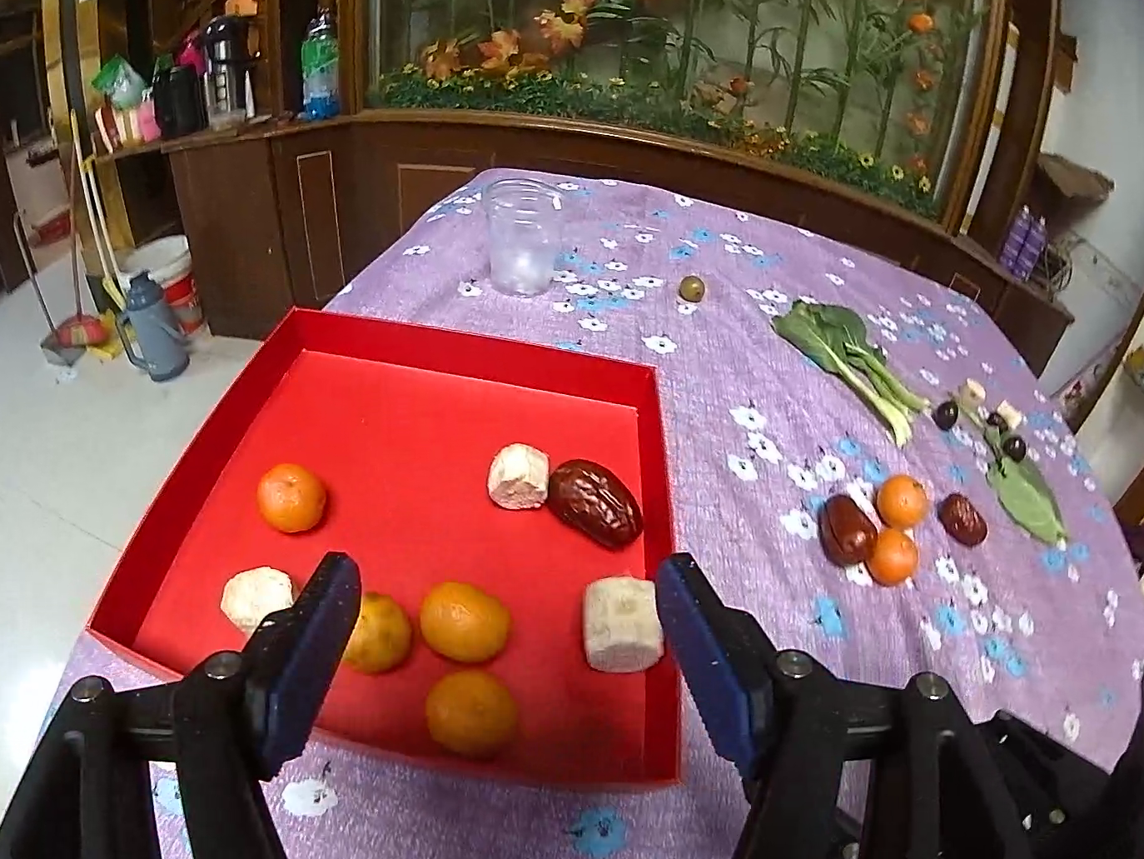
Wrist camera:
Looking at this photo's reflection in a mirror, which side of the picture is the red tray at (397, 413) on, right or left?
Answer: Right.
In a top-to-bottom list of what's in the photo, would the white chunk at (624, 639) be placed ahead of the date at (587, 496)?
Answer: No.
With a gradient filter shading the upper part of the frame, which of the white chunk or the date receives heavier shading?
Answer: The date.
